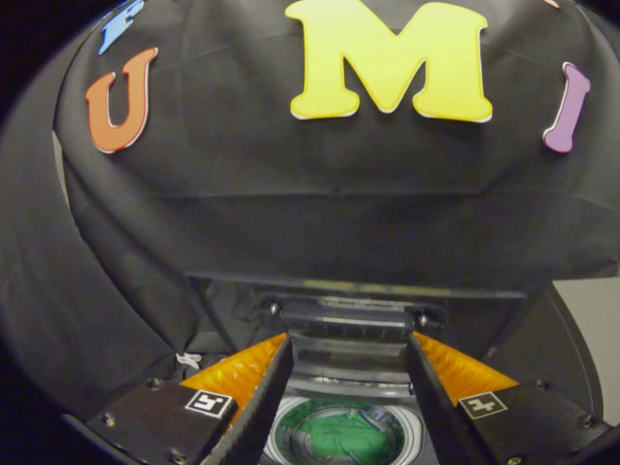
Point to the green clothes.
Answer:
[341,441]

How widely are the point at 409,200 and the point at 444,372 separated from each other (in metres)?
0.462

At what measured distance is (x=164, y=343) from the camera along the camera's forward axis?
89.7 cm

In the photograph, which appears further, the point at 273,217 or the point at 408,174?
the point at 273,217

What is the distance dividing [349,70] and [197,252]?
0.645m

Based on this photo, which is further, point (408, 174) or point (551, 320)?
point (408, 174)

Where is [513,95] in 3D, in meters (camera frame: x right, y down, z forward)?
(0.386, -0.332, 0.302)

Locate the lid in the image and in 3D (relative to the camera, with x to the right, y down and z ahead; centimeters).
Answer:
(348, 322), at (3.2, 9.3, 21.1)

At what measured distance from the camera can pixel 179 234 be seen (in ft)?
2.152

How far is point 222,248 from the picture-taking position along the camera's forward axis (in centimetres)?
66.2

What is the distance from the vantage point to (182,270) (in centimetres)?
75.4

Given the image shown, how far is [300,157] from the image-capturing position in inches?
18.83

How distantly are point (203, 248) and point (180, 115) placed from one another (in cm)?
41.2

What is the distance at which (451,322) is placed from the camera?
210 millimetres

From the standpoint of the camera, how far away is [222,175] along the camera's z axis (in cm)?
52.8

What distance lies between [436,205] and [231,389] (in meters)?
0.533

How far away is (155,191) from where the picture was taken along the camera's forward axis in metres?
0.575

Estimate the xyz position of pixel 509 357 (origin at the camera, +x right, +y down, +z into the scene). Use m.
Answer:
(0.260, 0.198, 0.217)

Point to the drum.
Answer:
[285, 445]

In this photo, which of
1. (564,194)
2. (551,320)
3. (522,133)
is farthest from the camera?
(564,194)
